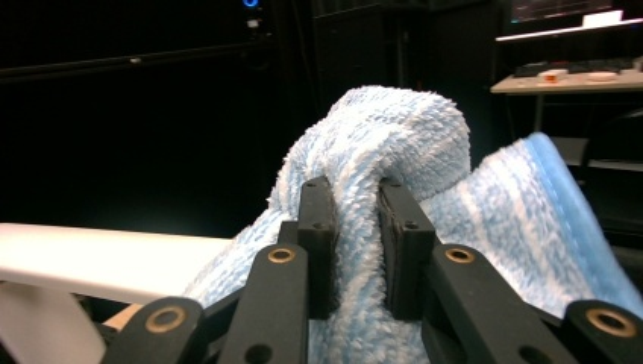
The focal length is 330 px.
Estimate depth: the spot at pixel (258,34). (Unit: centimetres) About 157.9 cm
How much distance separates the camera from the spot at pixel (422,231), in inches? About 2.9 in
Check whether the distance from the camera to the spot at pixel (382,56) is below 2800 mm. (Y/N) Y
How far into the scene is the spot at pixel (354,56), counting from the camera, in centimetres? About 163.5 cm
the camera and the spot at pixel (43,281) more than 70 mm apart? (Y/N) Y
